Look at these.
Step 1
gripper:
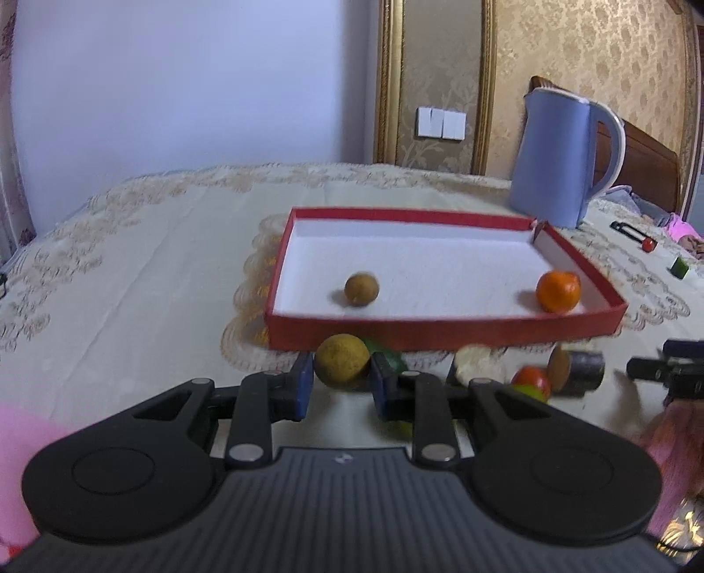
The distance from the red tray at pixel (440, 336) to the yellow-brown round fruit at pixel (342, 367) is 9 cm.
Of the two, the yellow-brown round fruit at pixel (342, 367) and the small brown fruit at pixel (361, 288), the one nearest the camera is the yellow-brown round fruit.
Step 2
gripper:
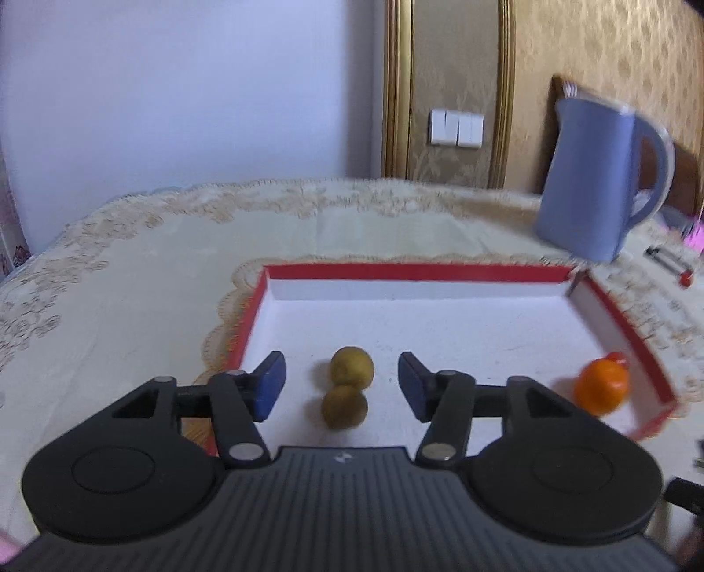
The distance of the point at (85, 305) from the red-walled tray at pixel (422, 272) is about 35 cm.
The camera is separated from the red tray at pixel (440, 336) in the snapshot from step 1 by 21 cm.
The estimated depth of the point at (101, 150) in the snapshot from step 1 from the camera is 74 cm.
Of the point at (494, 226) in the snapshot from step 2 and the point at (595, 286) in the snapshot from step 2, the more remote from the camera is the point at (494, 226) in the snapshot from step 2.
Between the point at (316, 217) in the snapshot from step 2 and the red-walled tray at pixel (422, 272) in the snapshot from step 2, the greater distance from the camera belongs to the point at (316, 217) in the snapshot from step 2.
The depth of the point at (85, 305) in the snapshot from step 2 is 27 cm.
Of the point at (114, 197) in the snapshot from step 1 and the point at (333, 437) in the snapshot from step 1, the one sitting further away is the point at (114, 197) in the snapshot from step 1.
